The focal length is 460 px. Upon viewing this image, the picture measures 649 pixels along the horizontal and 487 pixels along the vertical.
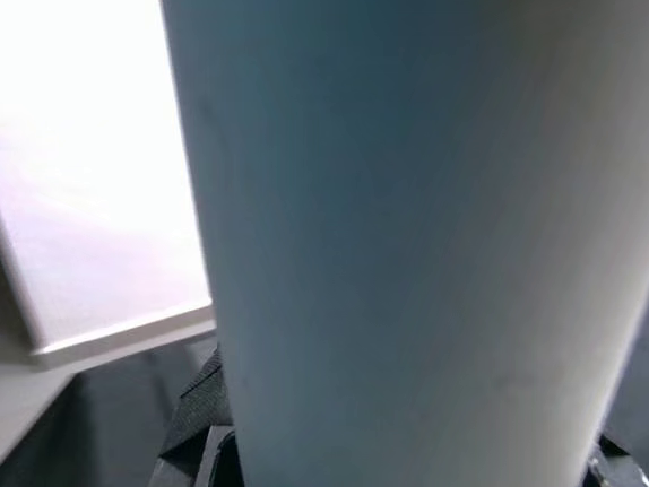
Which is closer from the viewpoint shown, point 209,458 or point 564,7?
point 564,7

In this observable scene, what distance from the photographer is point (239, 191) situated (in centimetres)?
4.5

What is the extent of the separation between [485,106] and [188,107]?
0.028 metres

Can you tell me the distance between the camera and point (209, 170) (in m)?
0.046

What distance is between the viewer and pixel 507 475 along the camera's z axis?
5.4cm

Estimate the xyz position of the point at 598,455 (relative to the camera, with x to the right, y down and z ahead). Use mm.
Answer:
(39, 30, 64)

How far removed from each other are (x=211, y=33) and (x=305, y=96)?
0.011m

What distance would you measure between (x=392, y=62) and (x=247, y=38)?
0.042 ft

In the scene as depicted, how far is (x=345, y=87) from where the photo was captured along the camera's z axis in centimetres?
3.7

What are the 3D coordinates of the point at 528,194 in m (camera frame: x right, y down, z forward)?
(0.017, -0.004, 0.038)

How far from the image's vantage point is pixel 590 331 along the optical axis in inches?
1.84

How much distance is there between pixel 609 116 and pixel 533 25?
10 millimetres

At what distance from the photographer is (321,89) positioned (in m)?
0.037

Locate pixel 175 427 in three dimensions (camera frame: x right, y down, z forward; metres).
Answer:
(-0.023, 0.029, 0.070)

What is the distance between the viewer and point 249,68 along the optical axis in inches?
1.55

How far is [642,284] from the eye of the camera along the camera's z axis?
1.87 inches

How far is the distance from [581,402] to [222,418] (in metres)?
0.048

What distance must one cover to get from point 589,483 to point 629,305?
0.031 m

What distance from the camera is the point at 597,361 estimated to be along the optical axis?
0.163 ft

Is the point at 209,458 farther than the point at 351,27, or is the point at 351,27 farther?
the point at 209,458
